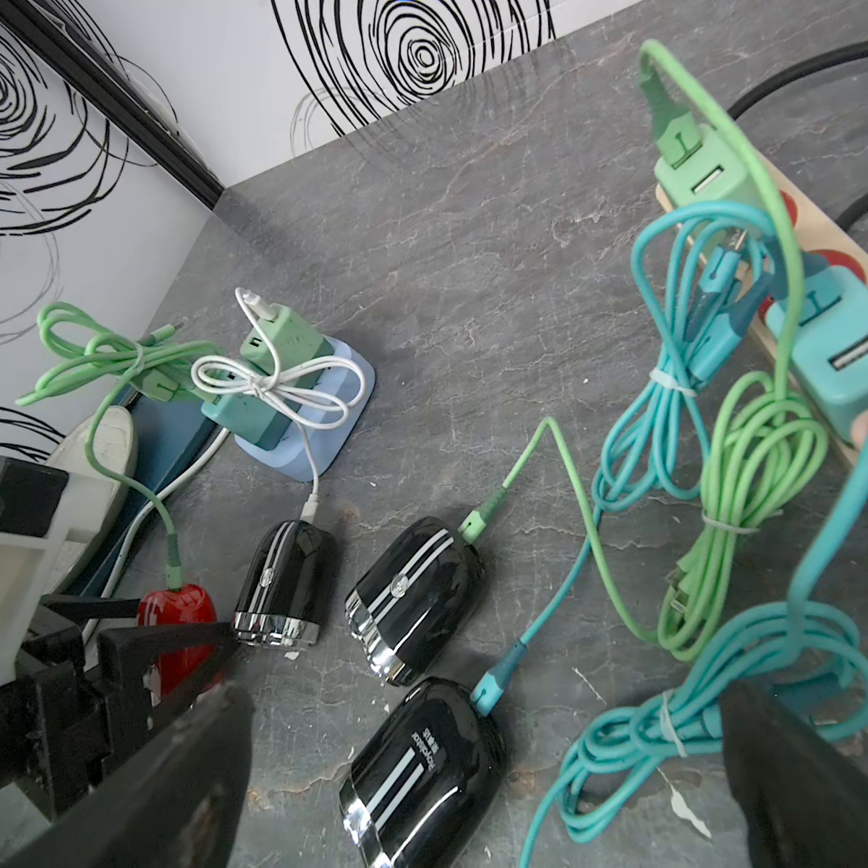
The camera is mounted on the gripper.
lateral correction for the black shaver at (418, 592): left
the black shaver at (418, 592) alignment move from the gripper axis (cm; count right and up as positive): [-3.4, -7.7]
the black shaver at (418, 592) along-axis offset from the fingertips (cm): 11.0
